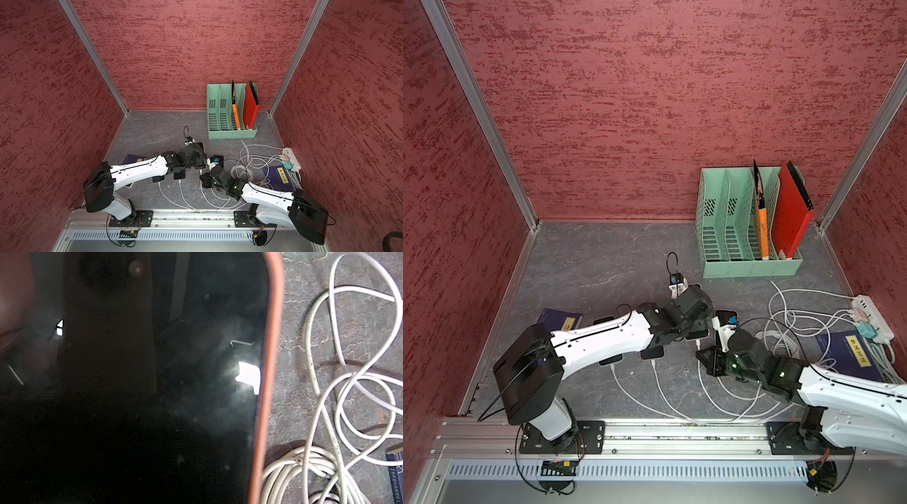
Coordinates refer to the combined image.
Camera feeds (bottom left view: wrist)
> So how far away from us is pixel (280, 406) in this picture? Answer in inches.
13.3 in
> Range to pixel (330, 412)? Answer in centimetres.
38.2 cm
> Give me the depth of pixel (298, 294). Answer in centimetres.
37.3 cm
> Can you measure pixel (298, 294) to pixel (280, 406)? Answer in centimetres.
11.0 cm
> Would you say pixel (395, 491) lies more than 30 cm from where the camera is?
yes
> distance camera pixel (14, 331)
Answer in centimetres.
6.0 cm
